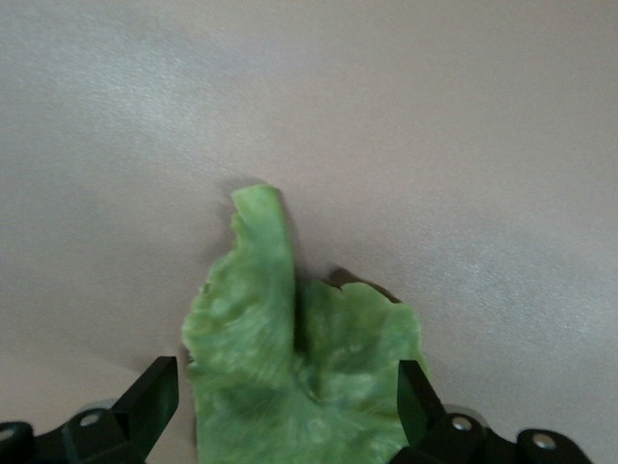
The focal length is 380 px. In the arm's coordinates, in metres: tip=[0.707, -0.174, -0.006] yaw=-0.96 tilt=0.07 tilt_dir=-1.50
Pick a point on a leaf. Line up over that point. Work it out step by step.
Leaf: at (298, 367)
Where the gripper would land: (288, 377)
Offset right in the picture: about 0.005 m
Offset up in the picture: about 0.007 m
Picture right, in the arm's axes = (cos(yaw), sin(yaw)) = (cos(-0.96), sin(-0.96)) = (0.574, -0.819)
Picture up, in the arm's axes = (-sin(yaw), cos(yaw)) = (0.819, 0.574)
Move = offset right * picture right + offset up * picture up = 0.005 * (0.574, -0.819) + 0.007 * (0.819, 0.574) = (0.009, 0.000) m
New position = tip + move = (0.707, -0.174) + (0.009, 0.000) = (0.716, -0.174) m
Length of the move = sqrt(0.009^2 + 0.000^2) = 0.009 m
Lined up before the move (within 0.02 m)? 0.009 < 0.02, so yes
